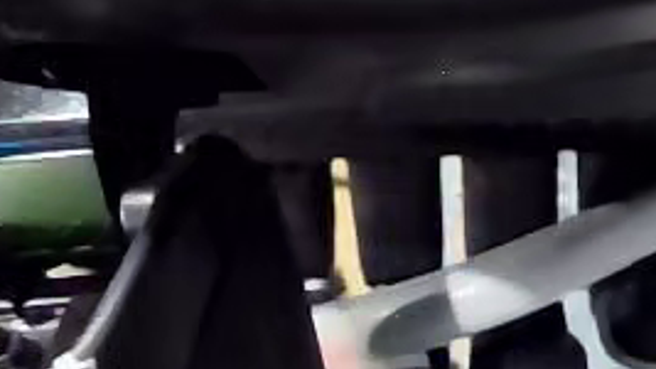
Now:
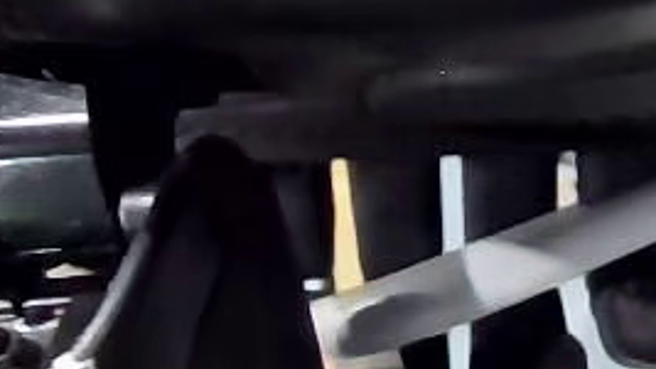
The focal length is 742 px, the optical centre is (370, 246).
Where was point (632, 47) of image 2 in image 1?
on the gripper
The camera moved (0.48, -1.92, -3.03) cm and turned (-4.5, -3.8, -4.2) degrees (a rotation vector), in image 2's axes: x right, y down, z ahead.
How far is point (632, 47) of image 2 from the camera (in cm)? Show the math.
Match in image 1: it moves with the camera, so can't triangulate
Estimated depth ≈ 5.9 cm
